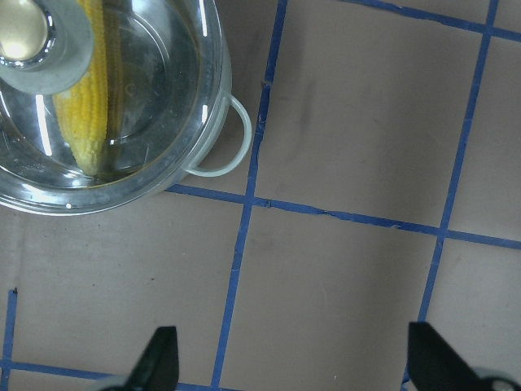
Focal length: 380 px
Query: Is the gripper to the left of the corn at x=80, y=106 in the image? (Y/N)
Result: N.
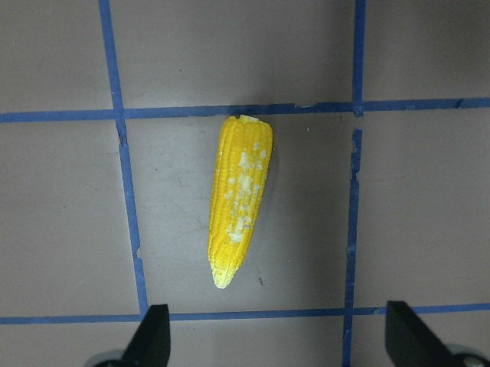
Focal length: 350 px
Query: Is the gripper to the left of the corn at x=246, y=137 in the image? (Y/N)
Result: N.
